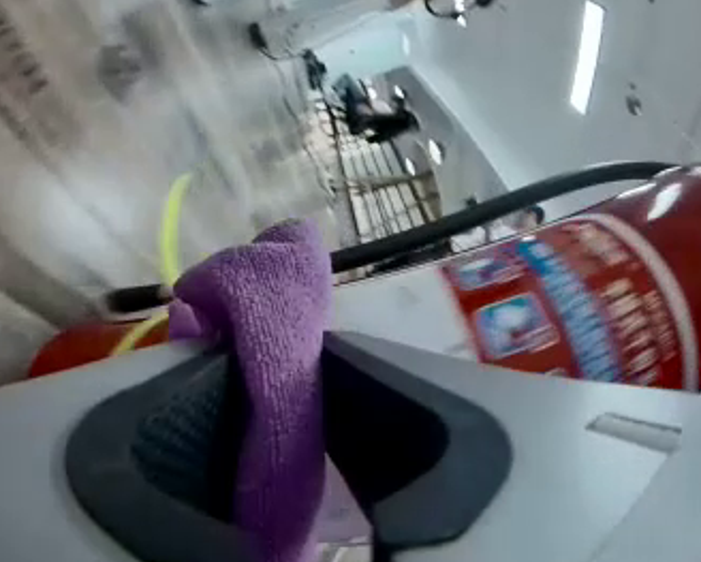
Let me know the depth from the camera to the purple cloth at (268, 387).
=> 3.7 inches
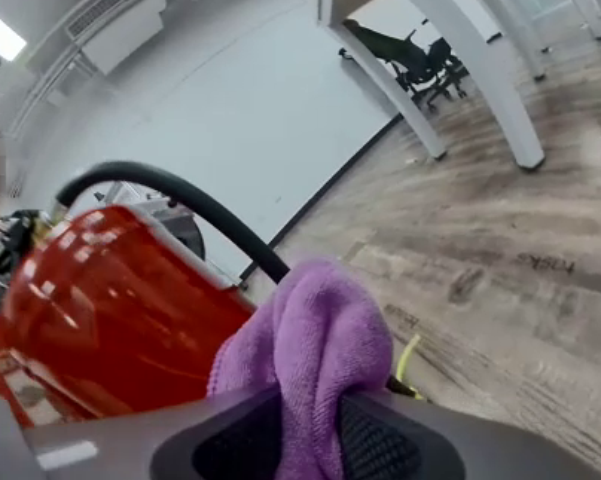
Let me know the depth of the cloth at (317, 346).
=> 3.5 inches
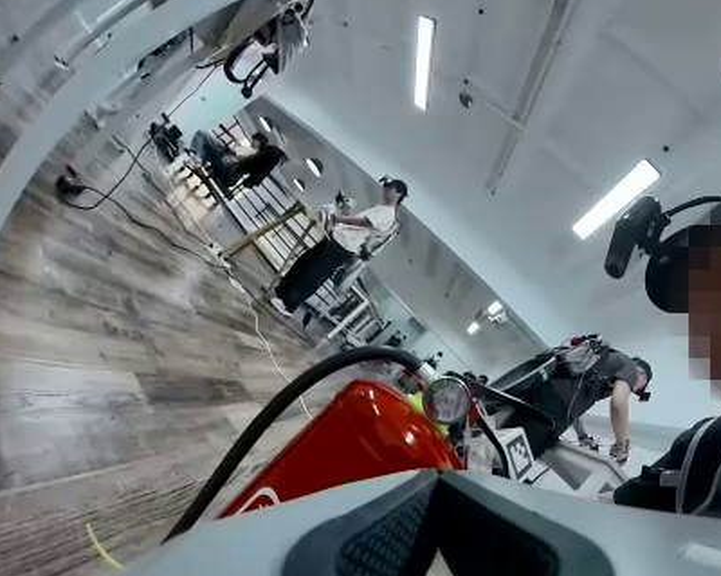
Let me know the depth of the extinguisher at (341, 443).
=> 7.0 inches
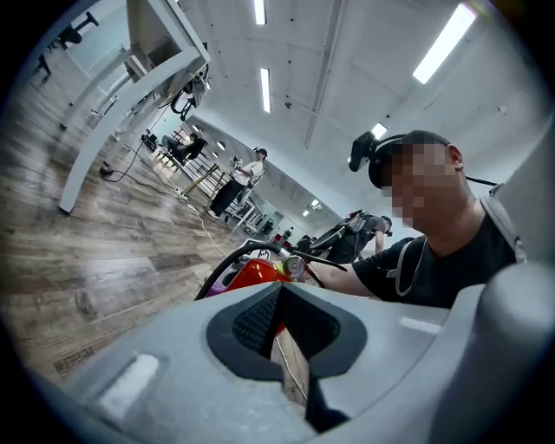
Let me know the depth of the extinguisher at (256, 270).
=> 7.8 inches
